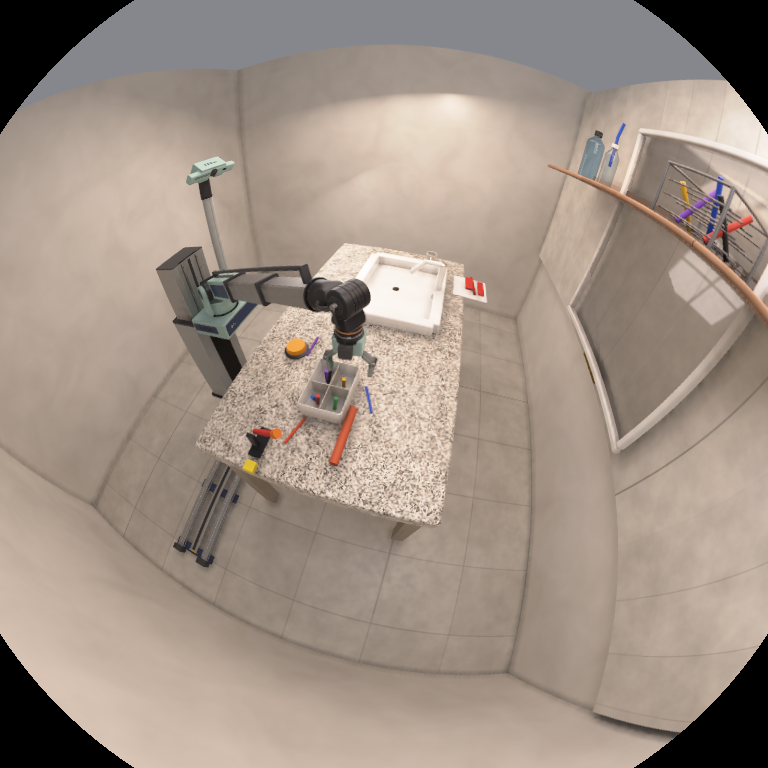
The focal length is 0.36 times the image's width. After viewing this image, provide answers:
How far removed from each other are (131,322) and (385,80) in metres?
2.830

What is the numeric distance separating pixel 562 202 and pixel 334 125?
2087 millimetres

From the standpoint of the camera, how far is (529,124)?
1.288 m

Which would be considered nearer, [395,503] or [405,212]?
[395,503]

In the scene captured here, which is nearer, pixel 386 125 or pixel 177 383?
pixel 386 125

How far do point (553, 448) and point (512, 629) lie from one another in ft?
3.949

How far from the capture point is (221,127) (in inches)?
57.52

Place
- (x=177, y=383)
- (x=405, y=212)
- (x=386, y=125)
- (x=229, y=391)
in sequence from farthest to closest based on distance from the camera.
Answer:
(x=405, y=212), (x=177, y=383), (x=386, y=125), (x=229, y=391)

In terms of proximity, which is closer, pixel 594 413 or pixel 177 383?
pixel 594 413

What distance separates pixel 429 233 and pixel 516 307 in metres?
1.238

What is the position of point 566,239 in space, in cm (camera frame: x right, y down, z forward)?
(140.0, -110.8, 159.1)

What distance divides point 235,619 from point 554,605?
1731 millimetres

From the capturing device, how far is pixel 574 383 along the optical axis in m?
1.453

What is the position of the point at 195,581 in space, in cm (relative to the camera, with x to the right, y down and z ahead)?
(-115.5, 121.0, 110.1)

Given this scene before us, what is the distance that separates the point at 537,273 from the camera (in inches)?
91.78

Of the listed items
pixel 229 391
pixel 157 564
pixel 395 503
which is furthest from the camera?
pixel 157 564

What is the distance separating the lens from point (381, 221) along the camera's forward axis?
237.4cm

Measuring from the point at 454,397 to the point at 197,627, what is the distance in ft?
5.086

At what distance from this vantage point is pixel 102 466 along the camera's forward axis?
1.321 meters

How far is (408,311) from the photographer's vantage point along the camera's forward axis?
1358 mm

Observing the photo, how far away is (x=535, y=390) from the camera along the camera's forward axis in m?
2.032

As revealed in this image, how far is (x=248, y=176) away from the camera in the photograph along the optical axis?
83.81 inches

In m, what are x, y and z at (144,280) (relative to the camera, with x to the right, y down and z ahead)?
(-1.906, -0.824, 1.501)
